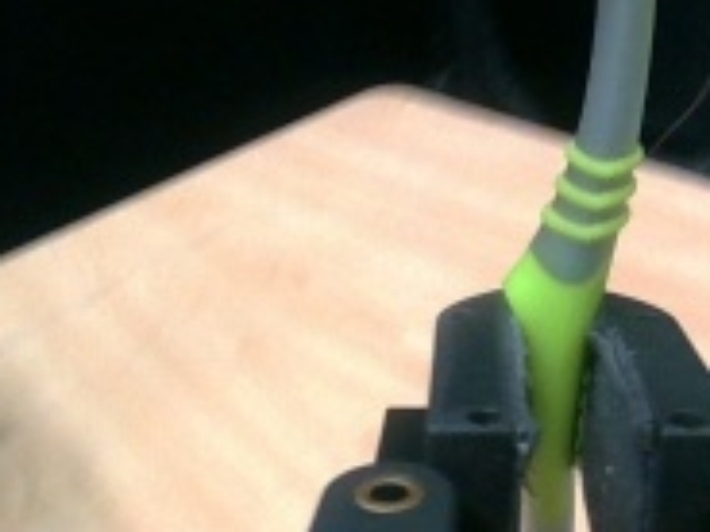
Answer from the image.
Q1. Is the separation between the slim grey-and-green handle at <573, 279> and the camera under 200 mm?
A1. Yep

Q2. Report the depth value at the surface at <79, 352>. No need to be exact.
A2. Maybe 408 mm.

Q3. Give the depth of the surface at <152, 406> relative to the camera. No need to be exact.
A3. 366 mm or so.

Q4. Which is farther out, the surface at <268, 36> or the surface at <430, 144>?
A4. The surface at <268, 36> is further away.

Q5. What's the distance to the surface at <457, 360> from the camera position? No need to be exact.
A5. Close to 87 mm.

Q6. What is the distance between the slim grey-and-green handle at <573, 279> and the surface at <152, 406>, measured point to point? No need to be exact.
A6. About 299 mm, straight-line.

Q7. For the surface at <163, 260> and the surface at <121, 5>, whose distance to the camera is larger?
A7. Looks like the surface at <121, 5>.

